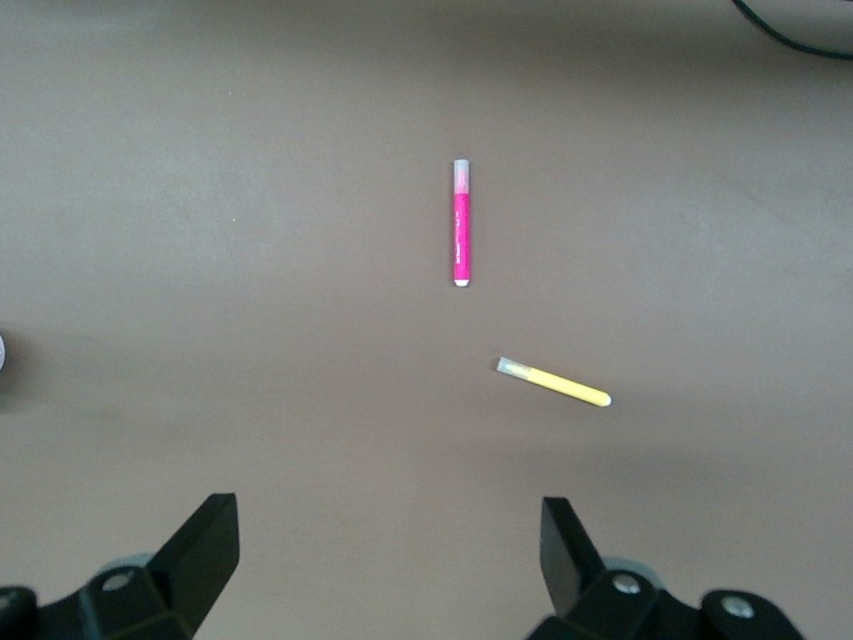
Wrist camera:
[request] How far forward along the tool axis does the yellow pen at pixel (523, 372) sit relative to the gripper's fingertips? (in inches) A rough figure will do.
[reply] Around 16 in forward.
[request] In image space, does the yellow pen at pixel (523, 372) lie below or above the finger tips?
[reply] The yellow pen at pixel (523, 372) appears above the finger tips in the image.
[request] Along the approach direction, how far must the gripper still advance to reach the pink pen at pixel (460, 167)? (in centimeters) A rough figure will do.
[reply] I'd say 40 cm.
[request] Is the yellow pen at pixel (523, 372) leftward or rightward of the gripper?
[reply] Going by the photo, right.
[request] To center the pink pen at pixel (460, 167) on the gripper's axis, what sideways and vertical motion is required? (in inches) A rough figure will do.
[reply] Move the gripper 2 in to the right and 7 in up.
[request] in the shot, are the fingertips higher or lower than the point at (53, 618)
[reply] The fingertips are higher in the shot.
